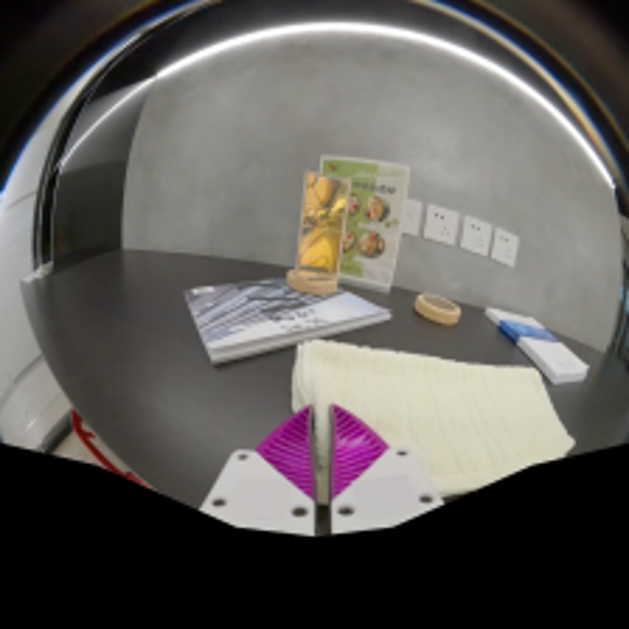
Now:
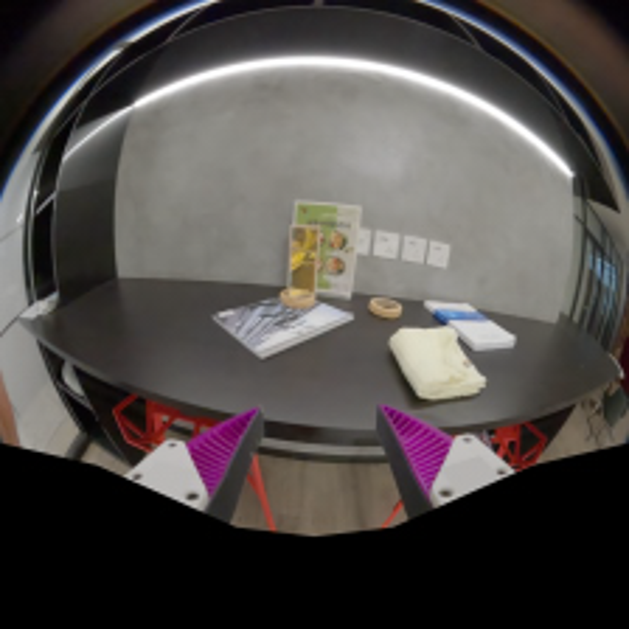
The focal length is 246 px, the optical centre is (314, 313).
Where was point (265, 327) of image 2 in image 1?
[245, 313]
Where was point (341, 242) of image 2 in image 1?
[380, 212]
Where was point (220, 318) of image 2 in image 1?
[191, 295]
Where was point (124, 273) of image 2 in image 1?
[129, 245]
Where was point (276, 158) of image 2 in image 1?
[302, 112]
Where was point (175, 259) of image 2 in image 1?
[178, 229]
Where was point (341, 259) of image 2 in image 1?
[379, 236]
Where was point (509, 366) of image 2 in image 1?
[585, 408]
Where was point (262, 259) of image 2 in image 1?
[277, 232]
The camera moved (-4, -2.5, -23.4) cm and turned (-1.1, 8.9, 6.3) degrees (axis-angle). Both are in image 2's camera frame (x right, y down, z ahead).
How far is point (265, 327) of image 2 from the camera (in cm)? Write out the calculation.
Match in image 1: (245, 313)
Lens distortion: small
With the camera's turn undone = (245, 313) rotated by (1.1, -8.9, -6.3) degrees = (202, 318)
Parallax in x = 202 - 265 = -63 px
Pixels from centre = 202 - 314 = -112 px
Depth = (focal length * move right - pixels from centre * move ahead) / parallax = (246 * (-4) - (-112) * (-23.4)) / (-63) = (-984 - 2620.8) / (-63) = -3604.8 / (-63) = 57.2 cm
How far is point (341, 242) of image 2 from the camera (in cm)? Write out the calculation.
Match in image 1: (380, 212)
Lens distortion: too large to triangulate
Estimated depth ≈ 76.1 cm
